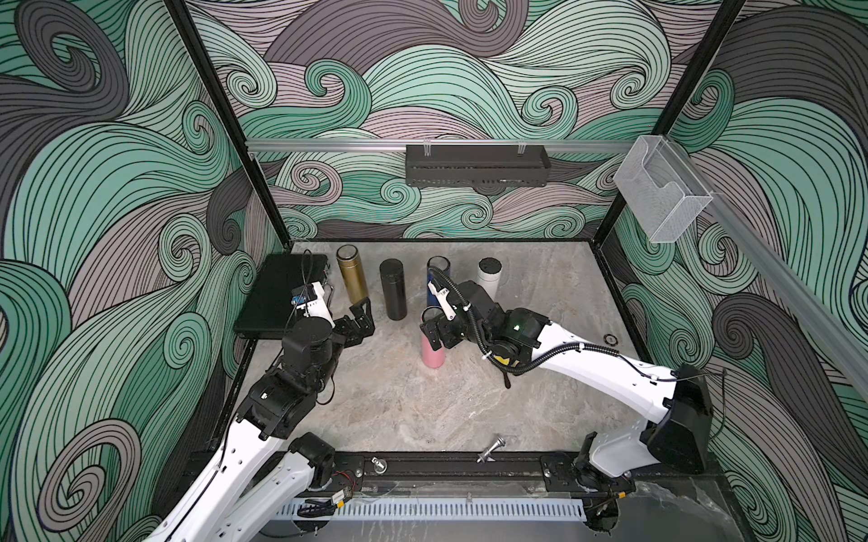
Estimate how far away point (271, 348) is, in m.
0.964
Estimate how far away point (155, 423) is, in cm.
68.2
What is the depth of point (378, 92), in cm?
88.0
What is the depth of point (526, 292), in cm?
109.1
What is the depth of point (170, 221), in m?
0.723
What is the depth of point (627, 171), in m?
0.996
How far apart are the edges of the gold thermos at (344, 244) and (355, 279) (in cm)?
10.9
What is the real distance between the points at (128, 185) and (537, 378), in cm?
101.8
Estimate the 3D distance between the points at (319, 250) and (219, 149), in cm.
44.4
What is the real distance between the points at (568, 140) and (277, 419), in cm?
100.6
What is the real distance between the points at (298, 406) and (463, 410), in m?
0.492
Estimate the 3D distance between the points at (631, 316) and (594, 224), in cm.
35.3
